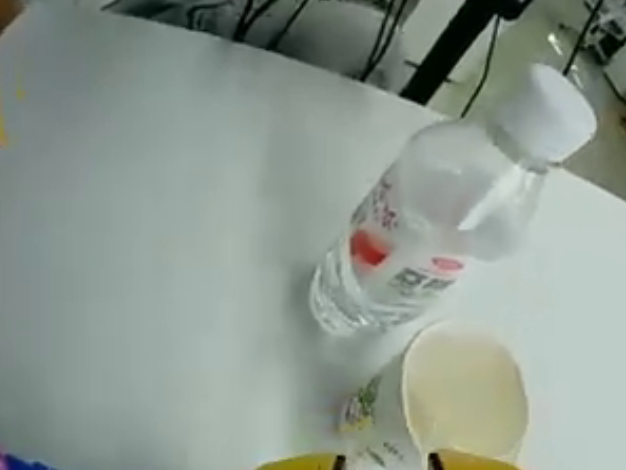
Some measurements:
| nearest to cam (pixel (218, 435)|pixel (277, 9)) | Pixel (218, 435) |
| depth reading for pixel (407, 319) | 0.219 metres |
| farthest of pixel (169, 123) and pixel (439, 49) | Pixel (439, 49) |
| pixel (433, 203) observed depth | 0.155 metres |
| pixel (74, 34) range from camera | 0.295 metres |
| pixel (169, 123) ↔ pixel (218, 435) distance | 0.198 metres |
